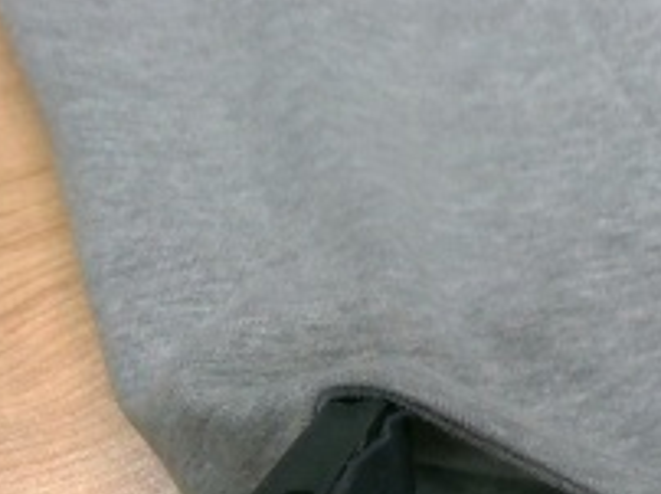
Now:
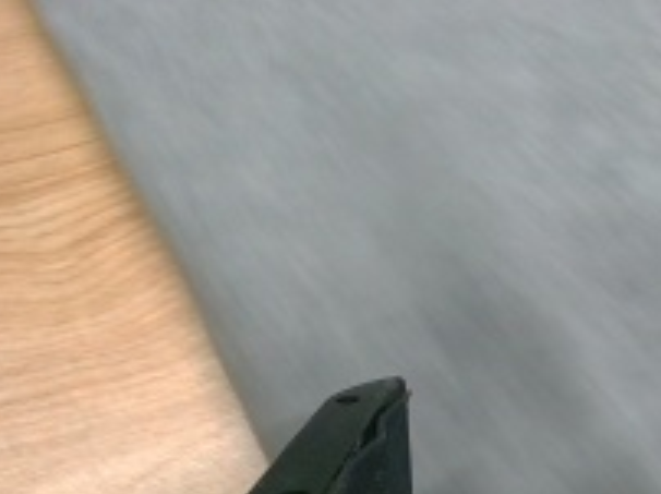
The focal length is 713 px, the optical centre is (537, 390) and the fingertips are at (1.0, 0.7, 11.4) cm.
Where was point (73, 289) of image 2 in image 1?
out of view
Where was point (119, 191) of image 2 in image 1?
[51, 259]
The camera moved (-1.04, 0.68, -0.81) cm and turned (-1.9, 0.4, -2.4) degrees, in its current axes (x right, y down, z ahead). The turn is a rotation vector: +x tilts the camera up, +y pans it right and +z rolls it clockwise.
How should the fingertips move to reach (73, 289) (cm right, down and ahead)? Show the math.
Same point in image 1: out of view, so can't triangulate
Depth by eye ≈ 13.9 cm
Right of the camera = (x − centre x) × depth / focal length = (73 − 537) × 13.9 / 713 = -9.0 cm
Down from the camera = (y − centre y) × depth / focal length = (289 − 390) × 13.9 / 713 = -2.0 cm
Offset = (right, down, depth) − fingertips = (-9.0, -2.0, 13.9) − (1.0, 0.7, 11.4) = (-10.0, -2.7, 2.5) cm
Would closing now pinch that exact spot? no
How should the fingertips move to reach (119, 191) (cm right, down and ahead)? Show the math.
Same point in image 1: (51, 259)
Lens distortion: small
With the camera's turn undone = (51, 259) rotated by (1.9, -0.4, 2.4) degrees = (47, 213)
Shift in x = 47 − 119 = -72 px
Pixels from centre = 47 − 537 = -490 px
Depth = (focal length × move right − pixels from centre × move ahead) / shift = (713 × (-1.04) − (-490) × (-0.81)) / (-72) = (-741.52 − 396.9) / (-72) = -1138.42 / (-72) = 15.8 cm
Right of the camera ≈ -9.4 cm
Down from the camera ≈ -4.5 cm
Offset = (right, down, depth) − fingertips = (-9.4, -4.5, 15.8) − (1.0, 0.7, 11.4) = (-10.4, -5.2, 4.4) cm
Would closing now pinch that exact spot? no
